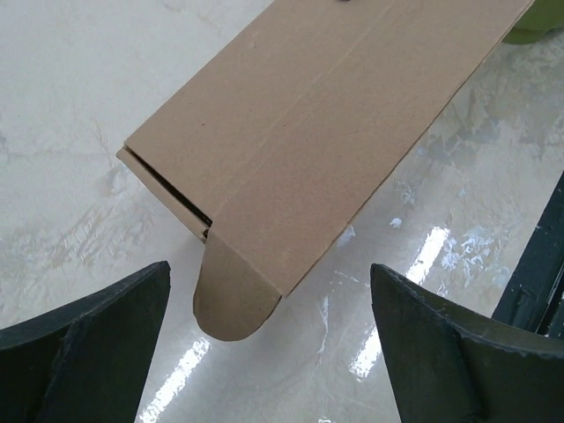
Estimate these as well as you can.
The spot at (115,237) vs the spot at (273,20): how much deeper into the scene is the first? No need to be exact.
Approximately 11 cm

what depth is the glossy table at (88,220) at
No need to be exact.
Approximately 31 cm

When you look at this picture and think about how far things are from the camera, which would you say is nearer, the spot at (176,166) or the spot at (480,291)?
The spot at (176,166)

